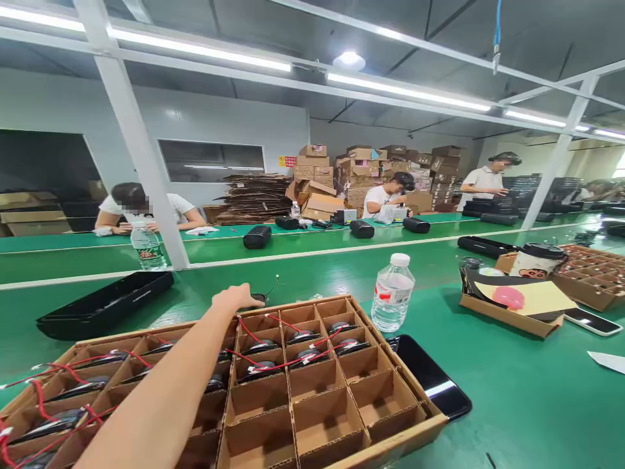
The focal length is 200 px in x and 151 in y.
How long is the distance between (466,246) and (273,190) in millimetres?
3272

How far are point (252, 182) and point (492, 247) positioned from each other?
3589mm

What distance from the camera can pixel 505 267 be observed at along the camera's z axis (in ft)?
2.119

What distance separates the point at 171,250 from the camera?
78.4cm

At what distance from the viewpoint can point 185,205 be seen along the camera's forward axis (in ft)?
5.287

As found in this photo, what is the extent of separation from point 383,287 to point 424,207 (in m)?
5.304

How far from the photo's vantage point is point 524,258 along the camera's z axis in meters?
0.502

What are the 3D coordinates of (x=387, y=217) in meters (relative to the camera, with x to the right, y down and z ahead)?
(0.570, -0.167, 1.472)

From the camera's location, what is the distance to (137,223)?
2.507ft

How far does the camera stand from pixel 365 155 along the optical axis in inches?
134.99

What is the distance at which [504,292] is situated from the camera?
44.8cm

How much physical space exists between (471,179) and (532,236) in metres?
1.065

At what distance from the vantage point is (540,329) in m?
0.368

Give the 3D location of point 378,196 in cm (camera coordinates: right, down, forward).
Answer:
(66.3, -50.9, 196.0)

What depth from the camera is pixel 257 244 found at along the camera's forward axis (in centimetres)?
99.6

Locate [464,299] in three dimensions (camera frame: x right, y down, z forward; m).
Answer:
(0.377, 0.214, 0.459)

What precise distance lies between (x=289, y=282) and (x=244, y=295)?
21.5 cm
